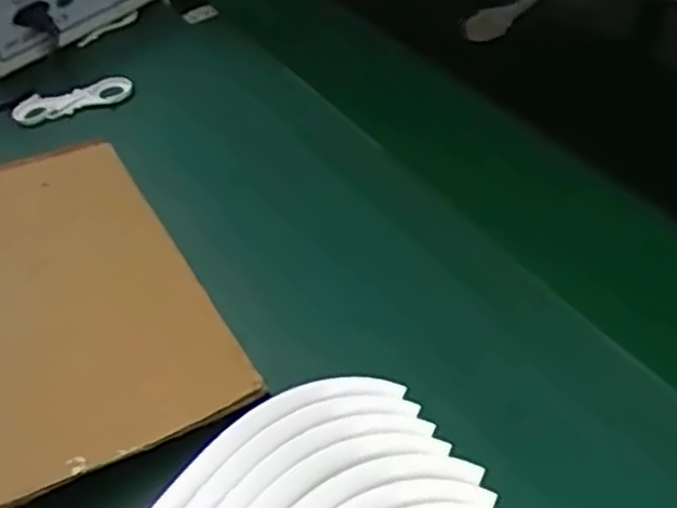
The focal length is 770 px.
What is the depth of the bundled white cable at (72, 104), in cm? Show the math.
Edges: (11, 115), (133, 84)
Physical size ~ 14.3 cm
Size in the image = sqrt((133 - 11)**2 + (115 - 84)**2) = 126 px
Distance = focal length * physical size / size in the image = 770 * 14.3 / 126 = 87.4 cm
